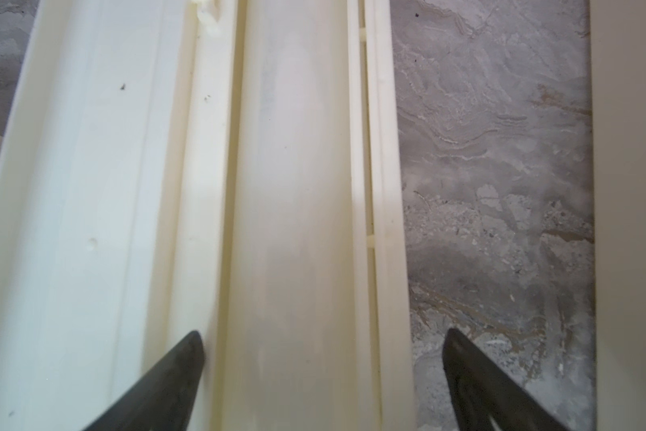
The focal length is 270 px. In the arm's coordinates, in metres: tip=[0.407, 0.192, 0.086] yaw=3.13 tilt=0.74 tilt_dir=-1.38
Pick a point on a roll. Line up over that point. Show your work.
Roll: pixel (290, 164)
Spot straight below the gripper: (349, 313)
Gap right in the image ~ -0.016 m
Gap up in the image ~ 0.065 m
Image right, in the arm's axes = (cos(yaw), sin(yaw)) = (cos(3.13), sin(3.13)) = (-1.000, 0.012)
Image up, in the arm's axes = (-sin(yaw), cos(yaw)) = (-0.012, -1.000)
Move = gap right * image right + gap up * image up = -0.016 * (-1.000, 0.012) + 0.065 * (-0.012, -1.000) = (0.015, -0.065) m
New position = tip + move = (0.407, 0.192) + (0.015, -0.065) = (0.422, 0.127) m
Length of the move = sqrt(0.015**2 + (-0.065)**2) = 0.067 m
Already lined up (within 0.02 m)? 0.067 >= 0.02, so no
